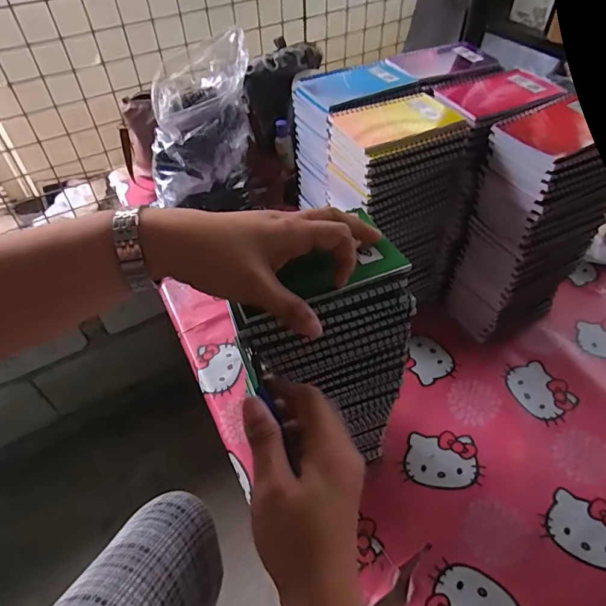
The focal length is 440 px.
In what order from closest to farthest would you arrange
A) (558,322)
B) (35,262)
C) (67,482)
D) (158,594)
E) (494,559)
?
(35,262) < (494,559) < (158,594) < (558,322) < (67,482)

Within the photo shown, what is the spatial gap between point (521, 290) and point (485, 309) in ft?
0.175

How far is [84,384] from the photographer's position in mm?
1209

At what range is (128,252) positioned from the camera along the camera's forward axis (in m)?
0.276

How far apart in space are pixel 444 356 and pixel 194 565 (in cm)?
43.0

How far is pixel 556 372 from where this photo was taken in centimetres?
59.6

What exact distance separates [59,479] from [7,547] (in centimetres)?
18.8

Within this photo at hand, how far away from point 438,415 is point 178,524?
37.4cm

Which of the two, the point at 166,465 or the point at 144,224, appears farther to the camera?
the point at 166,465

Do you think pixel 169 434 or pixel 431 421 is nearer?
pixel 431 421

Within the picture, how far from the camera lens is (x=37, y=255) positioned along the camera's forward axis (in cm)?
26.5

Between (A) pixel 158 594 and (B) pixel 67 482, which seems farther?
(B) pixel 67 482

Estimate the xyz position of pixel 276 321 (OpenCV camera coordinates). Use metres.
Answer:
(-0.019, 0.013, 0.317)

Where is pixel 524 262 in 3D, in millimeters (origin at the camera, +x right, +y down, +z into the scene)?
(261, -47, 523)

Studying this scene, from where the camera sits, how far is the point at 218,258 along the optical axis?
27.8cm

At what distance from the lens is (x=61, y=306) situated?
0.286 metres

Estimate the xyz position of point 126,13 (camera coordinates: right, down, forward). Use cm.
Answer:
(-32.6, -53.3, 81.9)

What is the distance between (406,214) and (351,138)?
0.114m

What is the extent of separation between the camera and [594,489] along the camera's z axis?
1.619ft

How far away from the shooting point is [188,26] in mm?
877

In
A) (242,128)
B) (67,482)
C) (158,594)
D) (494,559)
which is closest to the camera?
(494,559)

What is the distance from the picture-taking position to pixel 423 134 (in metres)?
0.482

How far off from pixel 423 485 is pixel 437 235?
31.7 cm
